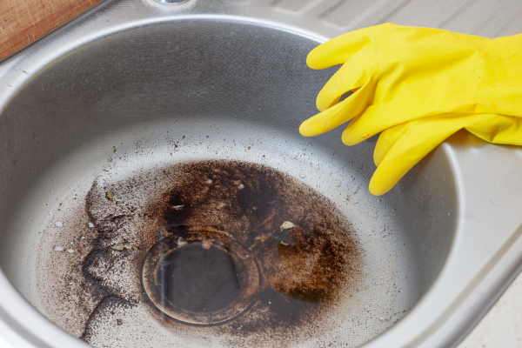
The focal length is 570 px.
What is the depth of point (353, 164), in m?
0.61
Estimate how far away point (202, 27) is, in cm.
56.5
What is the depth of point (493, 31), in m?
0.56
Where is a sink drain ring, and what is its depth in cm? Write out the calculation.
Pixel: (200, 277)
Endpoints: (142, 272), (259, 282)
Span in pixels = sqrt((259 - 142)^2 + (282 - 272)^2) = 117 px
True span: about 11.2 cm
Distance from the camera = focal length * true span / span in pixels = 570 * 11.2 / 117 = 54.6 cm
